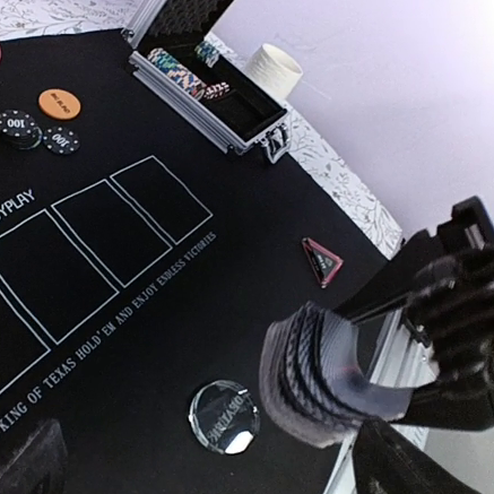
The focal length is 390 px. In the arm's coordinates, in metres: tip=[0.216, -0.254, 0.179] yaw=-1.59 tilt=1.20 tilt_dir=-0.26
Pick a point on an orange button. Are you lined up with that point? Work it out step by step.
Orange button: pixel (61, 105)
Going straight down, the gripper lands at: (70, 474)
Error right in the image ≈ -0.091 m
Error up in the image ≈ 0.344 m
Image right, in the arm's axes = (cos(yaw), sin(yaw)) = (cos(-1.59), sin(-1.59)) = (-0.019, -1.000)
Image up, in the arm's axes = (-sin(yaw), cos(yaw)) = (1.000, -0.019)
Move = error right × image right + error up × image up = -0.091 × (-0.019, -1.000) + 0.344 × (1.000, -0.019) = (0.346, 0.084) m
Target = tip + move = (0.216, -0.254) + (0.346, 0.084) = (0.562, -0.170) m
Length of the move = √(0.346² + 0.084²) = 0.356 m
Lined up (within 0.02 m)? 0.356 ≥ 0.02, so no
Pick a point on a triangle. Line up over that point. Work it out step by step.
Triangle: pixel (326, 263)
Going straight down, the gripper lands at: (70, 474)
Error right in the image ≈ 0.267 m
Error up in the image ≈ 0.266 m
Image right, in the arm's axes = (cos(yaw), sin(yaw)) = (cos(-1.59), sin(-1.59)) = (-0.019, -1.000)
Image up, in the arm's axes = (-sin(yaw), cos(yaw)) = (1.000, -0.019)
Move = error right × image right + error up × image up = 0.267 × (-0.019, -1.000) + 0.266 × (1.000, -0.019) = (0.261, -0.272) m
Target = tip + move = (0.216, -0.254) + (0.261, -0.272) = (0.477, -0.526) m
Length of the move = √(0.261² + (-0.272)²) = 0.377 m
Already lined up (within 0.02 m)? 0.377 ≥ 0.02, so no
